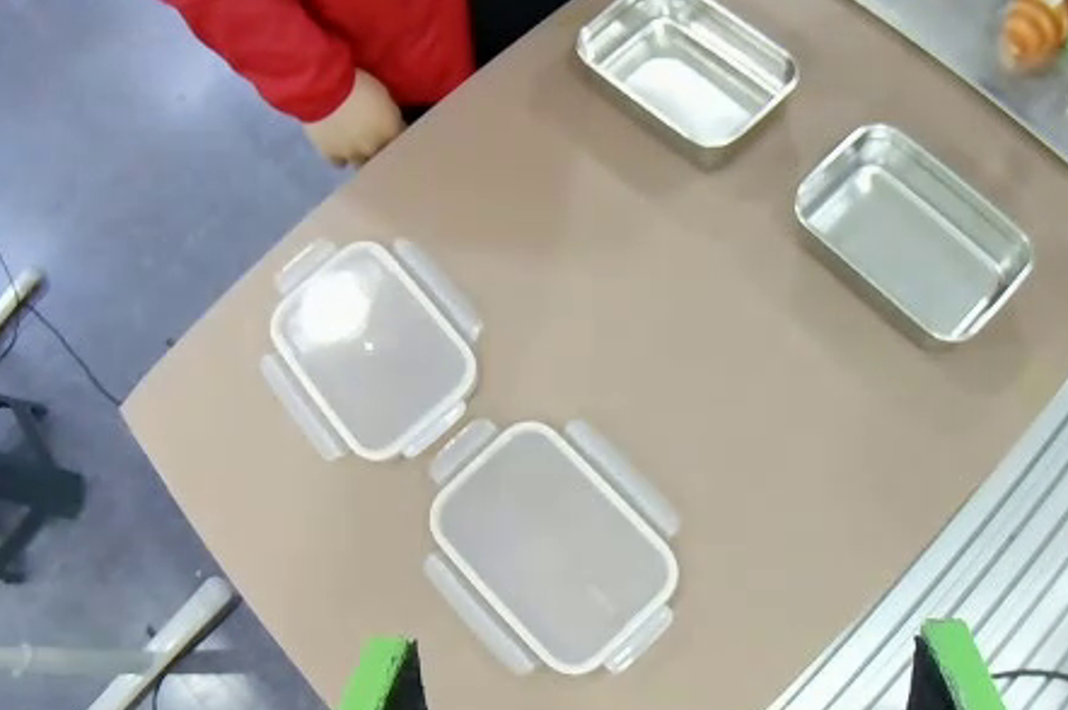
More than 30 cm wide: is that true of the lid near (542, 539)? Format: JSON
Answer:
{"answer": false}
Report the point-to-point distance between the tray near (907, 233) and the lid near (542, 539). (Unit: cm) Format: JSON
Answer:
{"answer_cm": 40.4}
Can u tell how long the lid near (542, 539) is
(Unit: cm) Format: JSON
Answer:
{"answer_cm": 18.7}
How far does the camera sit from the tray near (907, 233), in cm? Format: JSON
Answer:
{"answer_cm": 73.5}
